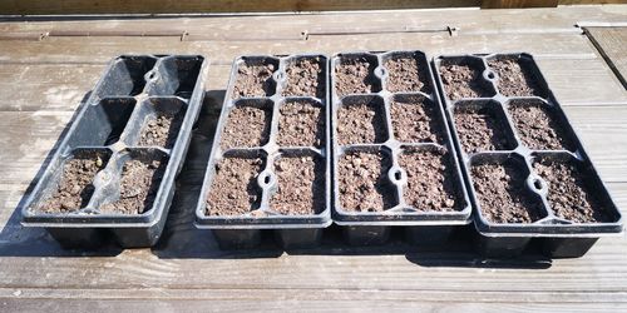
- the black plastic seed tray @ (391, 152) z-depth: 66.6 cm.
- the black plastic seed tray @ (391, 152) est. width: 12.1 cm.
